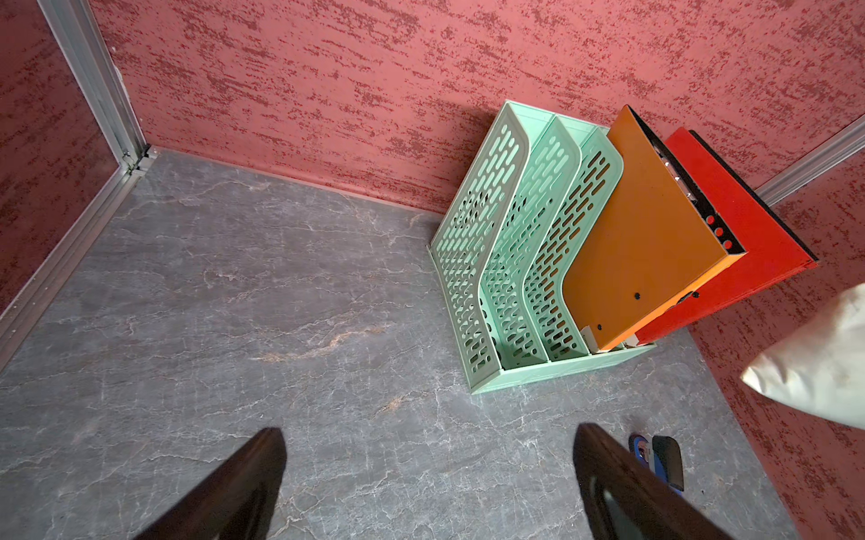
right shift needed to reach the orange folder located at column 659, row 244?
yes
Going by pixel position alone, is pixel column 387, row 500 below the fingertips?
yes
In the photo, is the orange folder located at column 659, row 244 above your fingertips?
yes
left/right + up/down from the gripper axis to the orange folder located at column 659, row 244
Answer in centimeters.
26.1 centimeters right / 4.5 centimeters down
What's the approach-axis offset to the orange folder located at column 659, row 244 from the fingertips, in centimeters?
25.6 centimeters
